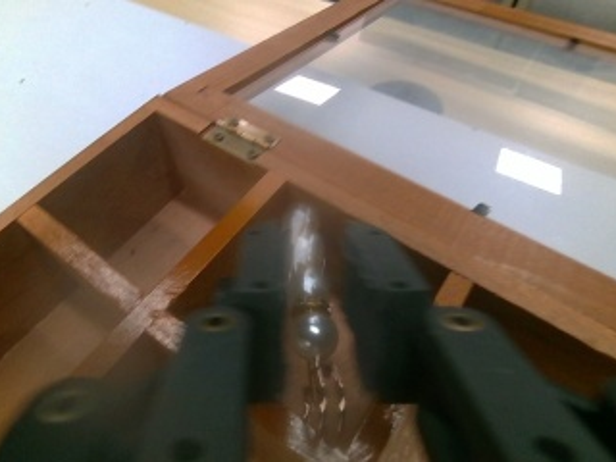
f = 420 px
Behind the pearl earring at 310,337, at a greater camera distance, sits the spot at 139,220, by 9.8 cm.
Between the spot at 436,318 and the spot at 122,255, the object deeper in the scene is the spot at 122,255.
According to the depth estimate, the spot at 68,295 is 16.5 cm from the camera.
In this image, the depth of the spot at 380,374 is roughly 7.4 cm.
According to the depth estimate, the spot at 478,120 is 23.1 cm from the camera.
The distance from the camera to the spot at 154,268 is 17.5 cm.
